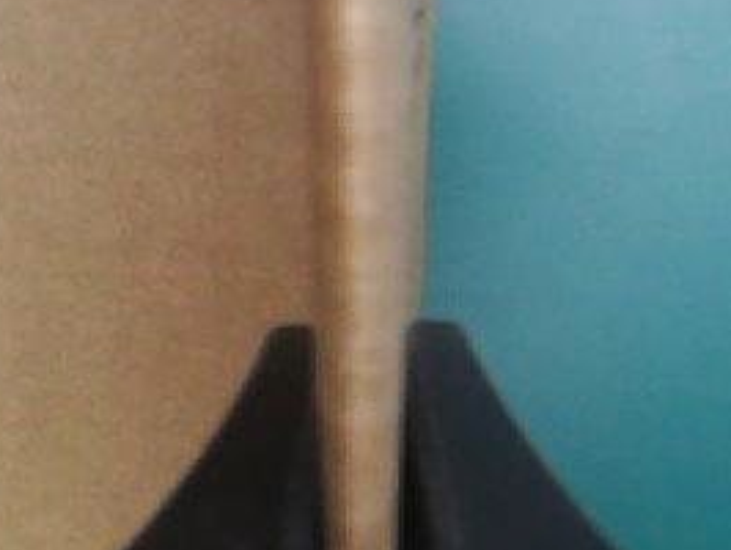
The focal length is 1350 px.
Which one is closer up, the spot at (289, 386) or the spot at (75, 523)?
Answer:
spot at (289, 386)
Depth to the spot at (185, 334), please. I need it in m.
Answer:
0.173
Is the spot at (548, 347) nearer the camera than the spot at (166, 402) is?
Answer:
no
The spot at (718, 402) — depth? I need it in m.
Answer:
0.245
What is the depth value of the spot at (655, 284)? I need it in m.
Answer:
0.239
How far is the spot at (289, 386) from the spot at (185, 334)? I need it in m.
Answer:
0.069
